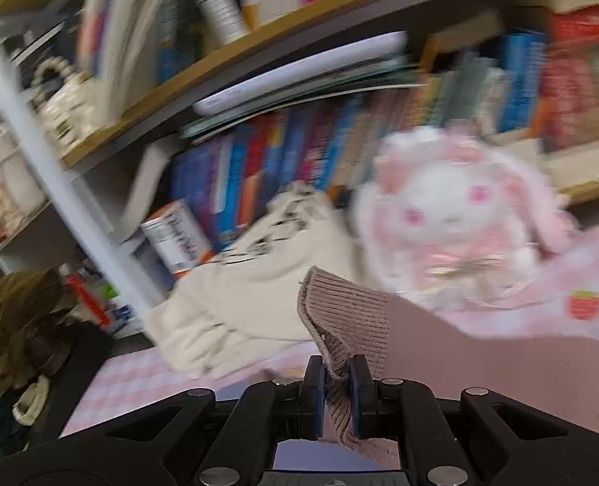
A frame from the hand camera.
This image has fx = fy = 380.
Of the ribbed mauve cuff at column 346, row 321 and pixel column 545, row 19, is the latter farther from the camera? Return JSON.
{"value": true}
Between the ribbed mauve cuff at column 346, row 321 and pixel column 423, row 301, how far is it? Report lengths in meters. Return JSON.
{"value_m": 0.246}
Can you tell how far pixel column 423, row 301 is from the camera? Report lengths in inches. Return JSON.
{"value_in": 14.8}
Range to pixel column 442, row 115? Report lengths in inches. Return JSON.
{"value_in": 17.0}
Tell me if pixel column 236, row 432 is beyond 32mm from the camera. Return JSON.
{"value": true}
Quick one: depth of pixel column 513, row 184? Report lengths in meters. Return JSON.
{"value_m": 0.317}
